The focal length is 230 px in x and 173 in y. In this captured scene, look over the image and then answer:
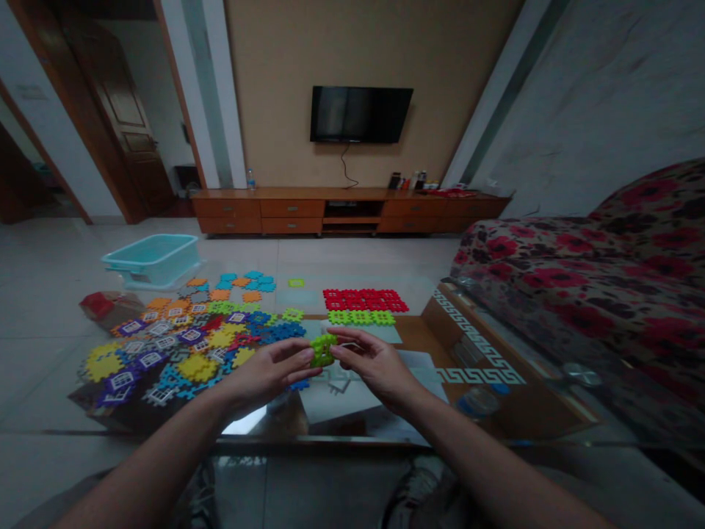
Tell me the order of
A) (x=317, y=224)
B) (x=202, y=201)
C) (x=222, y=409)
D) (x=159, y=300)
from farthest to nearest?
(x=317, y=224)
(x=202, y=201)
(x=159, y=300)
(x=222, y=409)

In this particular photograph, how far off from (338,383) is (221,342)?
0.350 m

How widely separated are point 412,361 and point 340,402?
332 millimetres

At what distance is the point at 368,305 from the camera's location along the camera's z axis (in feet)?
2.160

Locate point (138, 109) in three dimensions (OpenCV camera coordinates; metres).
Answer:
(-2.093, -2.049, 1.805)

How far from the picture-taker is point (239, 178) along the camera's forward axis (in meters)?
1.795

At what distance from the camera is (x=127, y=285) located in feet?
1.784

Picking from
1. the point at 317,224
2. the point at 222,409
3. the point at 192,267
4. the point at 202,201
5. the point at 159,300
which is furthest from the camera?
the point at 317,224

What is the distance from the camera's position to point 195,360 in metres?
0.405

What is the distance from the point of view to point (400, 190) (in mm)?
2349

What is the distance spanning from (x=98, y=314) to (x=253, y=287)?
858mm

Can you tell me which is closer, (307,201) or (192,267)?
(192,267)

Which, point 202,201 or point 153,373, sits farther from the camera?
point 202,201

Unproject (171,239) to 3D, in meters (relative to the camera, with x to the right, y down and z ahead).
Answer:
(-0.582, -0.111, 0.625)

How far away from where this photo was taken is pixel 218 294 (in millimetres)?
592

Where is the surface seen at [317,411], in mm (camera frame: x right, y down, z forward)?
(-88, 477, 556)

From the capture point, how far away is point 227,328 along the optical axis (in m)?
0.485

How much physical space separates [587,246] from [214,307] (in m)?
1.523

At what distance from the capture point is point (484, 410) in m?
0.687

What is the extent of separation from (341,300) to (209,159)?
1.965 metres

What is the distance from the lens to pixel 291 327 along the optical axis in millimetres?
528

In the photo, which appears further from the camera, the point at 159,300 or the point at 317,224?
the point at 317,224

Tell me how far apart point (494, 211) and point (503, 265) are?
4.310ft
